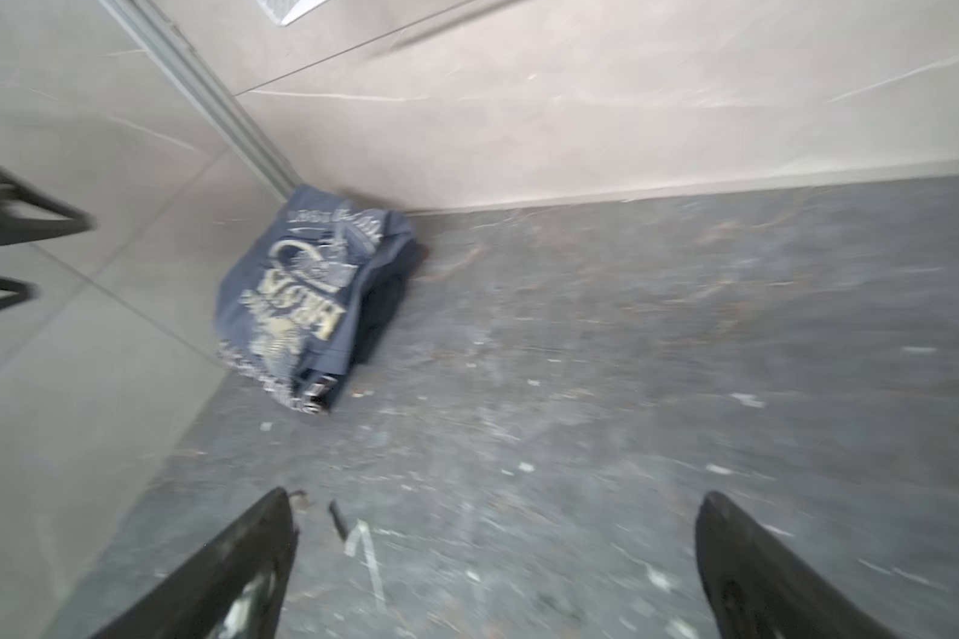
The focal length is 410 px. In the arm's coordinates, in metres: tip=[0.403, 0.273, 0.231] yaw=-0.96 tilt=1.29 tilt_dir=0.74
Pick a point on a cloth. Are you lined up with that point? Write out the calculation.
Cloth: pixel (326, 267)
Where the gripper would land if it went straight down: (650, 629)
Offset right in the image: about -0.283 m
Offset up in the image: about 0.321 m
Image right, in the arm's axes = (cos(yaw), sin(yaw)) = (cos(-0.96), sin(-0.96)) = (0.574, -0.819)
Image up, in the arm's axes = (-sin(yaw), cos(yaw)) = (0.819, 0.574)
Move = offset right * image right + offset up * image up = -0.283 * (0.574, -0.819) + 0.321 * (0.819, 0.574) = (0.100, 0.416) m
Goal = tip + move = (0.403, 0.273) + (0.100, 0.416) = (0.503, 0.689) m
Distance to move = sqrt(0.100^2 + 0.416^2) = 0.428 m
Lined up (within 0.02 m)? 0.428 >= 0.02, so no
